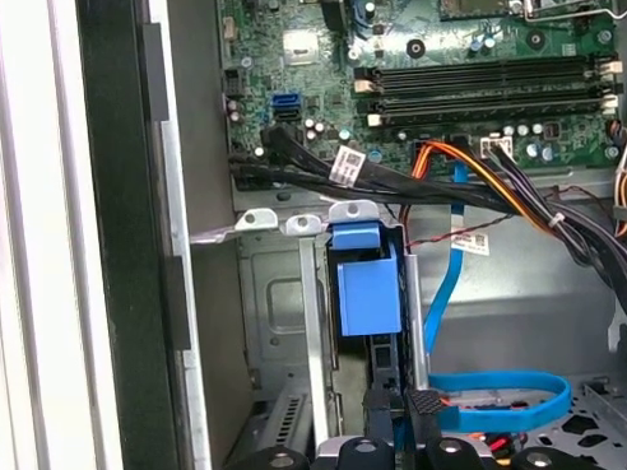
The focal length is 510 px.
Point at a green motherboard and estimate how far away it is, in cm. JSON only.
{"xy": [427, 47], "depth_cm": 31.5}
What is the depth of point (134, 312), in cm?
16.2
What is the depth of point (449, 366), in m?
0.341
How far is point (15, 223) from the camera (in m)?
0.337
